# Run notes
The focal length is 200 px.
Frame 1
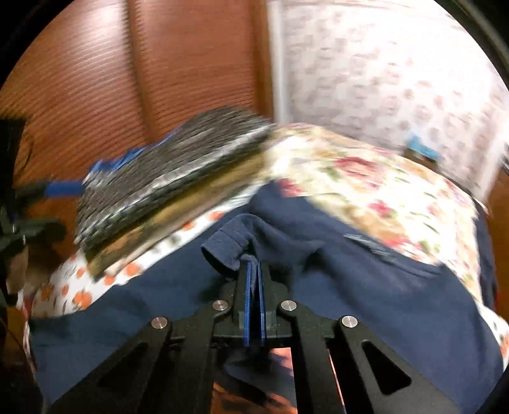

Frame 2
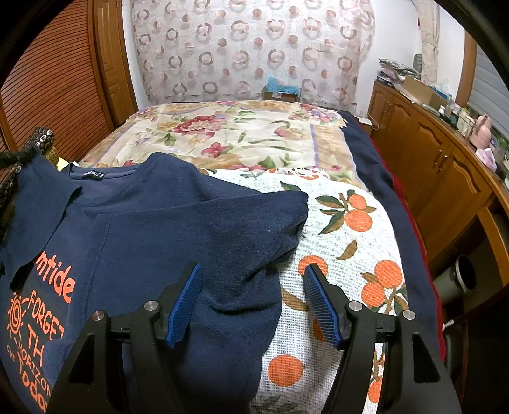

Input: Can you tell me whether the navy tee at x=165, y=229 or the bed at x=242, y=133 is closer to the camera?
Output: navy tee
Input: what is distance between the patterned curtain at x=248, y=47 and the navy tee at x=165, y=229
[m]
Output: 1.753
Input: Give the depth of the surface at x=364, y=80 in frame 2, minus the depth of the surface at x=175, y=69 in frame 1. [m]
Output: 0.626
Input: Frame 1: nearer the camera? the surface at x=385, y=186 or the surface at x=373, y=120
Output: surface at x=385, y=186
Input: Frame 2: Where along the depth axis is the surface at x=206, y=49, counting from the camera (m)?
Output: 1.200
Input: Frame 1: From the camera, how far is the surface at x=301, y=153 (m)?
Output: 0.899
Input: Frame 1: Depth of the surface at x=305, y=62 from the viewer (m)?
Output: 1.378
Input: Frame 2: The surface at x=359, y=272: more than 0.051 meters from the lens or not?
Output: Yes
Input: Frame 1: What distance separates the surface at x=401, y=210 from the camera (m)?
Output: 0.557
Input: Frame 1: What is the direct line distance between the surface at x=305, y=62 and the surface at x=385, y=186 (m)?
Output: 1.492
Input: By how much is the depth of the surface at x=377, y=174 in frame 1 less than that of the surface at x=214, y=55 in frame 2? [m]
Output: 0.504
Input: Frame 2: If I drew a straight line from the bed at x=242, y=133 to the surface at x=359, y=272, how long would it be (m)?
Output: 0.750
